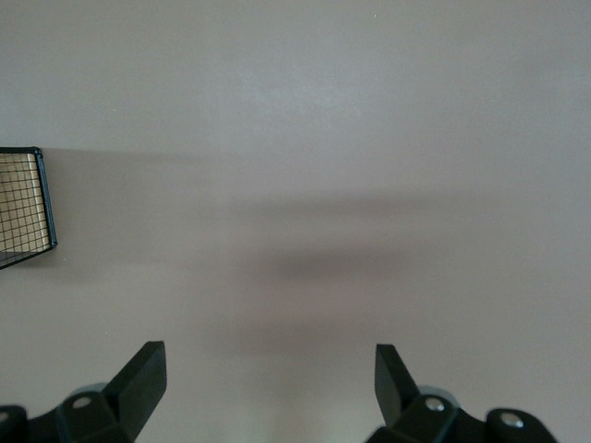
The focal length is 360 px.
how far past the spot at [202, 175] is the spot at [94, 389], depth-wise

8.6 cm

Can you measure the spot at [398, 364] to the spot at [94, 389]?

67.4 cm

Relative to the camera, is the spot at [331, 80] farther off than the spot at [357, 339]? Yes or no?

no

